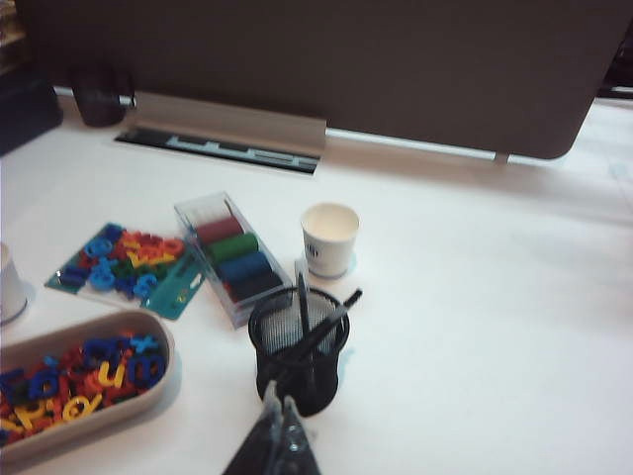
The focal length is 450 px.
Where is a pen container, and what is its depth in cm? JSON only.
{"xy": [298, 349], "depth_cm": 42.2}
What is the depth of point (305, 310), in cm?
43.0
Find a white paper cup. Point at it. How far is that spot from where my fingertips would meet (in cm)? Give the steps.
Where the fingertips would meet: pixel (280, 411), depth ≈ 9.6 cm
White paper cup: pixel (328, 238), depth ≈ 54.3 cm
Forward = object depth − fingertip depth = 54.3 − 9.6 = 44.7 cm
Right of the fingertips ≈ 1.7 cm
Down from the fingertips ≈ -3.4 cm
Distance = √(forward² + right² + down²) = √(44.7² + 1.7² + (-3.4)²) = 44.9 cm
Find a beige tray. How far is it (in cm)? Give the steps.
Pixel: (148, 386)
Opposite edges: (57, 329), (97, 431)
Size in pixels = √((97 − 57)² + (431 − 329)²) = 110 px
Actual size ≈ 10.9 cm
Distance = focal length × actual size / size in pixels = 450 × 10.9 / 110 = 44.6 cm
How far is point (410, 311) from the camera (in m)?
0.55
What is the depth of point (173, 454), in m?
0.41
